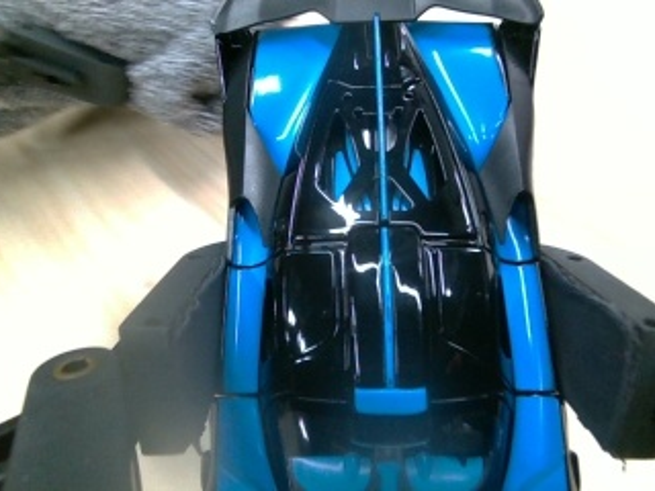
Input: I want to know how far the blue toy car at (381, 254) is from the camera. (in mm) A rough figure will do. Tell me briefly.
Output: It's 81 millimetres away.
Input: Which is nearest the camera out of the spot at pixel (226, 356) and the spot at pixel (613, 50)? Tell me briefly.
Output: I'd say the spot at pixel (226, 356).
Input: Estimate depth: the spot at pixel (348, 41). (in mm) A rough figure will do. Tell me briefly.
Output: About 89 millimetres from the camera.
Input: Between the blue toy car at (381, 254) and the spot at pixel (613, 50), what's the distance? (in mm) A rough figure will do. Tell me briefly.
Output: About 209 millimetres, straight-line.
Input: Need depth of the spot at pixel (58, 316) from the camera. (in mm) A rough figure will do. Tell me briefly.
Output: About 190 millimetres.
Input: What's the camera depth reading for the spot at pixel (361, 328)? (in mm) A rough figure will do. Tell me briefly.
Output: About 79 millimetres.
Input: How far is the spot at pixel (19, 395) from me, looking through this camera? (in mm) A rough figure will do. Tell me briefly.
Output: Close to 177 millimetres.
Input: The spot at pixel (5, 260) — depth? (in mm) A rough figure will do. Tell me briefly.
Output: The spot at pixel (5, 260) sits about 208 millimetres away.
